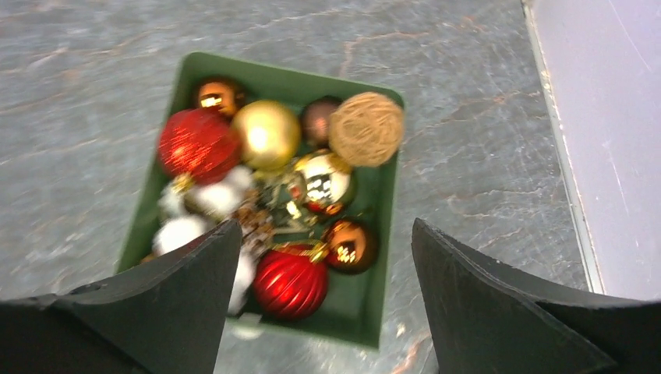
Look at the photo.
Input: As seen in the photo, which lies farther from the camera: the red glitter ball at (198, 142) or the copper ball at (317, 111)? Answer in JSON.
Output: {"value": "copper ball"}
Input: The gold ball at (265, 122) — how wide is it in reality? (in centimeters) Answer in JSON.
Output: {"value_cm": 4.6}
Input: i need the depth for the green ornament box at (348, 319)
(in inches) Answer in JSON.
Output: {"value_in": 11.2}
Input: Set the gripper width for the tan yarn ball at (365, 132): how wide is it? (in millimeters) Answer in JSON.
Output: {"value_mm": 54}
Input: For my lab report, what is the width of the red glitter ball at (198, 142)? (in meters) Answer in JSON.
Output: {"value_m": 0.056}
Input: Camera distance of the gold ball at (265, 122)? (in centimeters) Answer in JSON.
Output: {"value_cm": 26.3}
